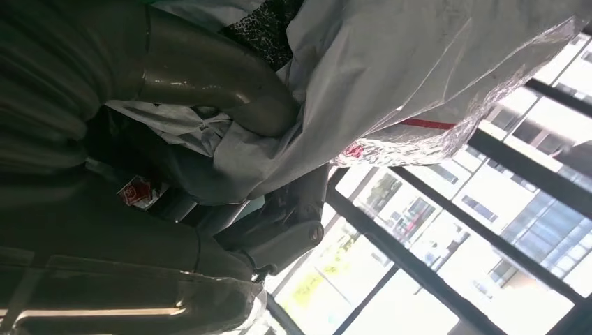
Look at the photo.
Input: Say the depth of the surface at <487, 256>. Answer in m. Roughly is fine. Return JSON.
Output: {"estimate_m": 2.48}
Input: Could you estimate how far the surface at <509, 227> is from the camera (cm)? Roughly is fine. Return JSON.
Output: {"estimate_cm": 245}
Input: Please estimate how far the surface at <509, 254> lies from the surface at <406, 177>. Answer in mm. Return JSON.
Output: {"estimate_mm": 1028}
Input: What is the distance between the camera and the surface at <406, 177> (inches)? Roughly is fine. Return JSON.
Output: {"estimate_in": 115}
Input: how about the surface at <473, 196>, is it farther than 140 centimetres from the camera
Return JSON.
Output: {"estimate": true}
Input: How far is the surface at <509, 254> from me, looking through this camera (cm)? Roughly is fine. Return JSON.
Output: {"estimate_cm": 240}
